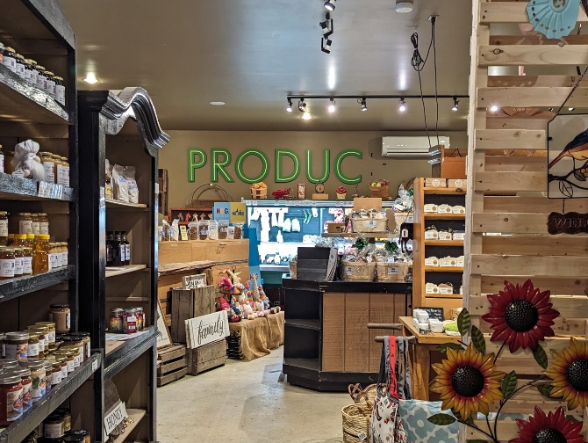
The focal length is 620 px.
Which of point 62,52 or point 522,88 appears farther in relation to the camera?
point 62,52

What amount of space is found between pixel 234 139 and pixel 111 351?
28.1 ft

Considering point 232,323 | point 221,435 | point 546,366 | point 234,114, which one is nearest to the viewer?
point 546,366

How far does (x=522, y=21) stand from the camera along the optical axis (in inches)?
81.0

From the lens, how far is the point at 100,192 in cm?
301

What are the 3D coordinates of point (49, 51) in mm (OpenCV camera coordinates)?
(-1111, -769, 2871)

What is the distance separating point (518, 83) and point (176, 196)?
9.53 m

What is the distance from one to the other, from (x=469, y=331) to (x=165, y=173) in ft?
30.8

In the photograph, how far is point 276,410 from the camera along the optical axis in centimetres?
539

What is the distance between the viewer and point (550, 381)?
6.67 feet

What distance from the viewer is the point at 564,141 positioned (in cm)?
197

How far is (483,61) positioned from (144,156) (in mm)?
2719

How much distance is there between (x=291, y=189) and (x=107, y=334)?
7.98 meters

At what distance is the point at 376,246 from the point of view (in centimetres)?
638

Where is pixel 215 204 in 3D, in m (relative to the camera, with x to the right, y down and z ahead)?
(-1.37, -0.29, 10.86)

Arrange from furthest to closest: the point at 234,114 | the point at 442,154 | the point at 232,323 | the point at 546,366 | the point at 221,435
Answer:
the point at 234,114 → the point at 232,323 → the point at 442,154 → the point at 221,435 → the point at 546,366

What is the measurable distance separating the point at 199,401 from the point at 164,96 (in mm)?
4736

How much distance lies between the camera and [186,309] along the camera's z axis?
673 centimetres

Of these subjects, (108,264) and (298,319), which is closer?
(108,264)

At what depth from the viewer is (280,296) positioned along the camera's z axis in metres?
10.7

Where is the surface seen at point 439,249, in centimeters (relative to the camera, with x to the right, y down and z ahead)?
(135, 26, 579)

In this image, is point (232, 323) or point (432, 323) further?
point (232, 323)

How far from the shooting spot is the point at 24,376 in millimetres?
2124
